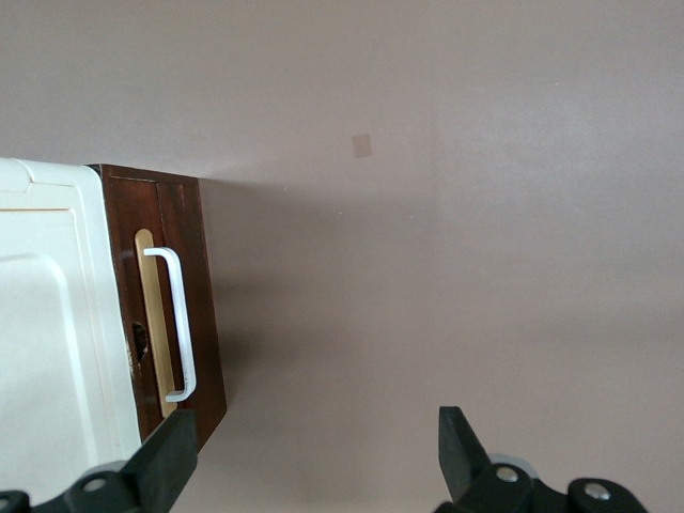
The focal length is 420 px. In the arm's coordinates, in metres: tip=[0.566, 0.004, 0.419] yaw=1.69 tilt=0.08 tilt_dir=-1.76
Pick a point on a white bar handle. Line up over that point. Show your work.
White bar handle: at (167, 253)
Spot straight below the gripper: (356, 257)
Error right in the image ≈ -0.191 m
Error up in the image ≈ 0.026 m
Image right, in the arm's axes = (cos(yaw), sin(yaw)) = (cos(1.69), sin(1.69)) = (-0.119, 0.993)
Image up, in the arm's axes = (-sin(yaw), cos(yaw)) = (-0.993, -0.119)
Move = error right · image right + error up · image up = -0.191 · (-0.119, 0.993) + 0.026 · (-0.993, -0.119) = (-0.003, -0.193) m
Goal = tip + move = (0.566, 0.004) + (-0.003, -0.193) = (0.563, -0.189) m
Length of the move = √((-0.003)² + (-0.193)²) = 0.193 m
Lined up to begin with (within 0.02 m)? 0.193 ≥ 0.02, so no
